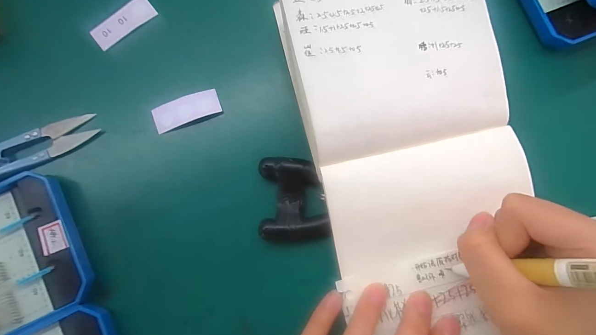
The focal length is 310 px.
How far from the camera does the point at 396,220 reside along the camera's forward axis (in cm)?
18.8

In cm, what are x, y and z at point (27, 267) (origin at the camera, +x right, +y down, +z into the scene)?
(-16.6, 6.1, 19.4)

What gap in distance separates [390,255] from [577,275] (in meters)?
0.084

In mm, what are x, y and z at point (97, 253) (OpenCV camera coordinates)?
(-127, 54, 200)

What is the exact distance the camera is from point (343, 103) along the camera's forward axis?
0.173 m

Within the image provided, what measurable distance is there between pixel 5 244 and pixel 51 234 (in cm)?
3.3

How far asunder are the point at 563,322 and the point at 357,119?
13.2 cm

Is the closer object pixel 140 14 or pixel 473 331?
pixel 473 331

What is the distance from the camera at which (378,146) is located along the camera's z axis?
0.585 feet

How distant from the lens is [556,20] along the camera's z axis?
0.218m

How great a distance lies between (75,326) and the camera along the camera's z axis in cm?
19.0

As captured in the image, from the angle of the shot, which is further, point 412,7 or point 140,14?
point 140,14

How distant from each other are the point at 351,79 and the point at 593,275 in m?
0.136

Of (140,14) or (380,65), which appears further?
(140,14)

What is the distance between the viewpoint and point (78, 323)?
0.189m

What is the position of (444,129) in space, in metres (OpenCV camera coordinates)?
(0.087, -0.023, 0.185)

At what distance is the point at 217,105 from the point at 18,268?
159mm

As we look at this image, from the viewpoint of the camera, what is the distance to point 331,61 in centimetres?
17.3

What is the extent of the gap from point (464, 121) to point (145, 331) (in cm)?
23.7

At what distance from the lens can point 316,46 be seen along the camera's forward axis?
17.2cm

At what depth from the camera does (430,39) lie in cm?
18.4
